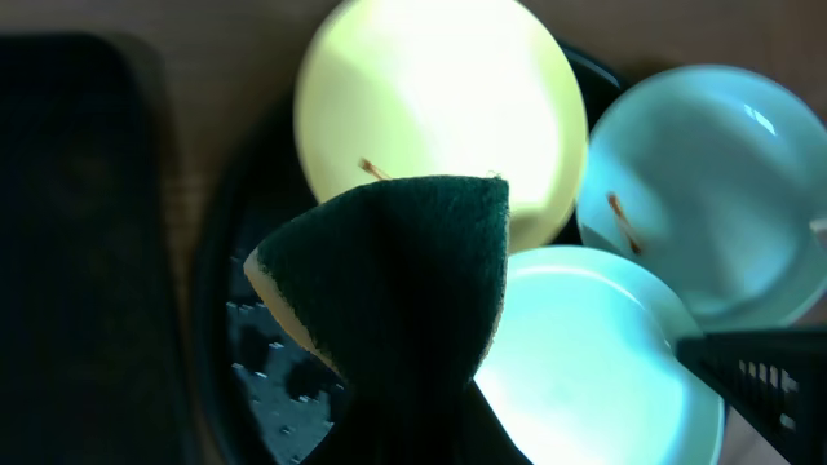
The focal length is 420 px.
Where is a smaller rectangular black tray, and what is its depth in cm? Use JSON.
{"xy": [78, 246], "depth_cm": 22.4}
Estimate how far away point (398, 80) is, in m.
0.264
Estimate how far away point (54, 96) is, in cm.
22.9
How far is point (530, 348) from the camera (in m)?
0.259
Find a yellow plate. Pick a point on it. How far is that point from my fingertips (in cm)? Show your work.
Where the fingertips would meet: at (413, 381), depth ≈ 9.5 cm
Yellow plate: at (439, 105), depth ≈ 27.5 cm
Forward = object depth - fingertip depth = 27.5 - 9.5 = 18.0 cm
Right of the fingertips ≈ 1.6 cm
Down from the fingertips ≈ -11.7 cm
Distance = √(forward² + right² + down²) = √(18.0² + 1.6² + (-11.7)²) = 21.5 cm
